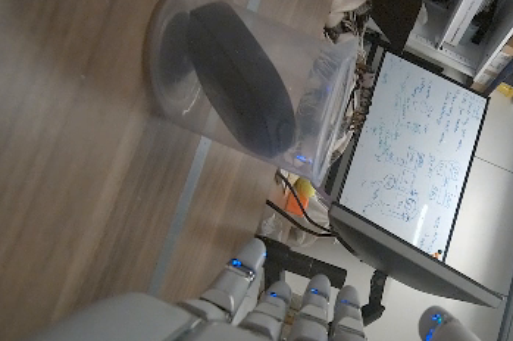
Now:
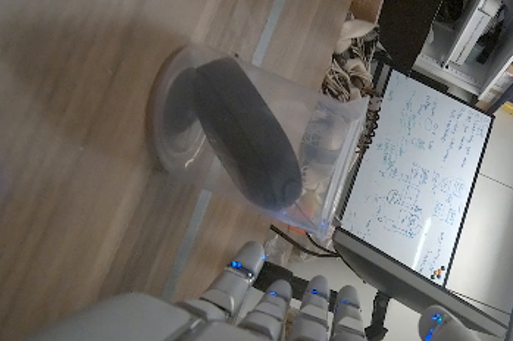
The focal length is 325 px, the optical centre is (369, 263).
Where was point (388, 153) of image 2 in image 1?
[383, 137]
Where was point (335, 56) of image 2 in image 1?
[327, 30]
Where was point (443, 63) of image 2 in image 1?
[437, 45]
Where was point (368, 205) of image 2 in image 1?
[364, 190]
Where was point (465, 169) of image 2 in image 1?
[460, 152]
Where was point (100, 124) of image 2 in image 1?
[99, 55]
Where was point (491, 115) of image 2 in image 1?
[487, 97]
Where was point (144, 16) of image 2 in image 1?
out of view
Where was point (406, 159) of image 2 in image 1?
[401, 143]
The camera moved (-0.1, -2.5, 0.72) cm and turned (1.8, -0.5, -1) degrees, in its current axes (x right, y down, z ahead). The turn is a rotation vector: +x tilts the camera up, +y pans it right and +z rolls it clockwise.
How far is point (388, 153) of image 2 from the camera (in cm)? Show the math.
Same point in image 1: (383, 137)
Lens distortion: small, but non-square pixels can throw off triangulation
Depth ≈ 210.6 cm
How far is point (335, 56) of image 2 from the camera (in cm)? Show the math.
Same point in image 1: (327, 30)
Lens distortion: small, but non-square pixels can throw off triangulation
Depth ≈ 63.8 cm
